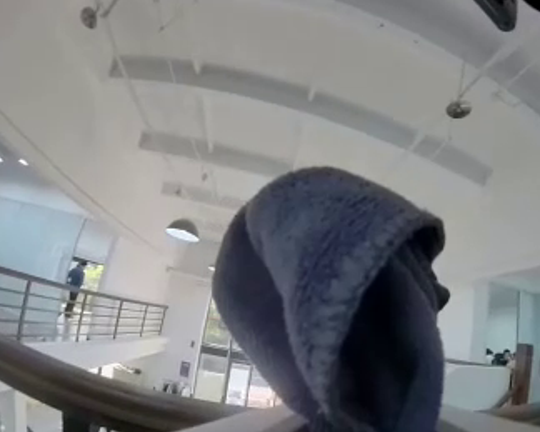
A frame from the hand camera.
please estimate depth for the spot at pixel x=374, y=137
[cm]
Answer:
approx. 293.9 cm
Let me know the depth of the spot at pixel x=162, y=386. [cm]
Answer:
approx. 638.5 cm
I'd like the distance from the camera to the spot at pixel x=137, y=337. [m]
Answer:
approx. 5.685 m
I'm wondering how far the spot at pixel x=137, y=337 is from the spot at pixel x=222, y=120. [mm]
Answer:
approx. 5130 mm
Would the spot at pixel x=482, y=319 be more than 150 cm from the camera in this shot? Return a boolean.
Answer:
true
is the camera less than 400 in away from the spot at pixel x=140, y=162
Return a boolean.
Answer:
true
